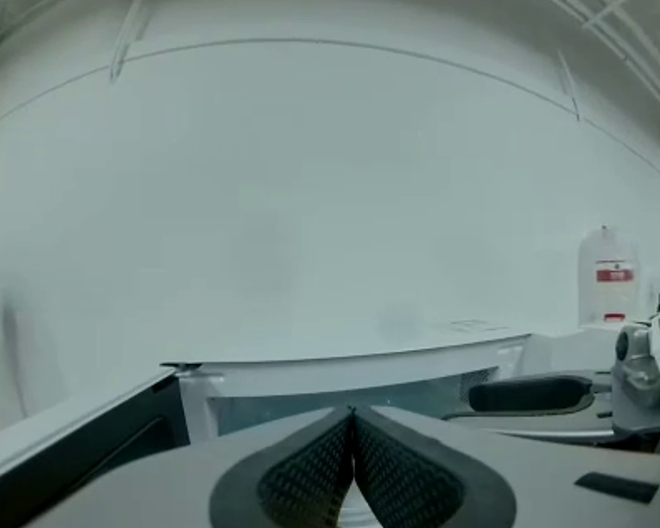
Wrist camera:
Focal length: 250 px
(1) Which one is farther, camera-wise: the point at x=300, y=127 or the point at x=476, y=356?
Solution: The point at x=300, y=127.
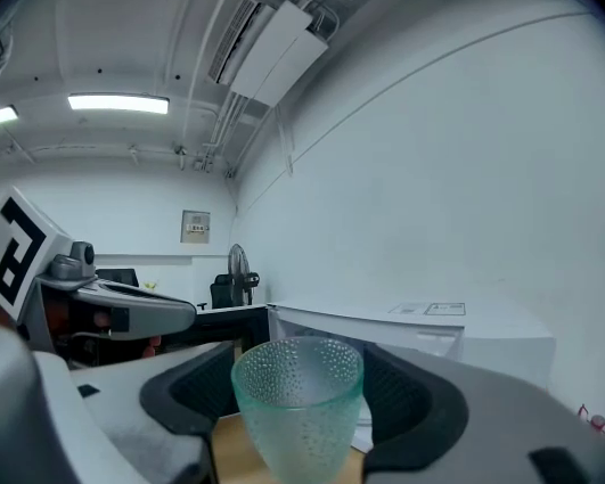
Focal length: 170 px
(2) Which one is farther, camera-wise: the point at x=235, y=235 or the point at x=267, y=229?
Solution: The point at x=235, y=235.
